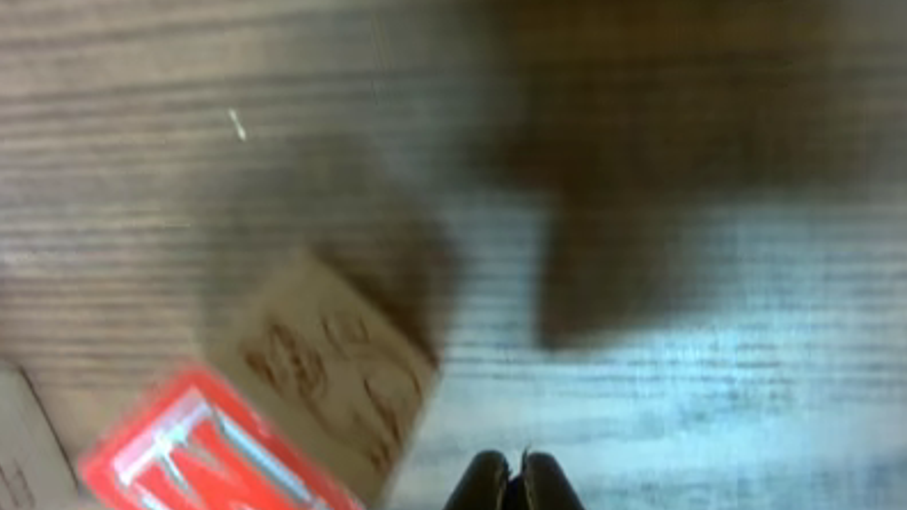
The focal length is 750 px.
Question: If a crop mistakenly cut the red-lettered block at (x=246, y=465) out of the photo, which half was removed, right or left?
[A] right
[B] left
Answer: B

Question: Would shoving the red-lettered block at (x=246, y=465) rightward bring it closer to the middle of the picture?
[A] no
[B] yes
Answer: B

